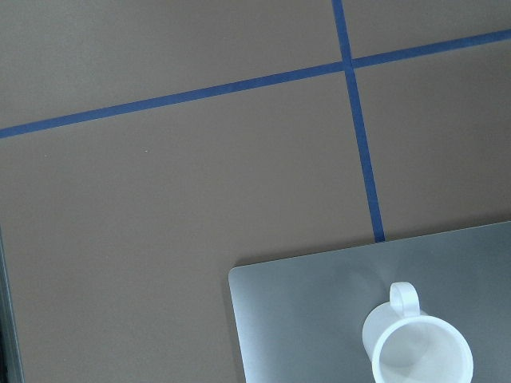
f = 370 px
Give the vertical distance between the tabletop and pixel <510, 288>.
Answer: 0.0 inches.
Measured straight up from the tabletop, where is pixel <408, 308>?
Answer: 2.4 inches.
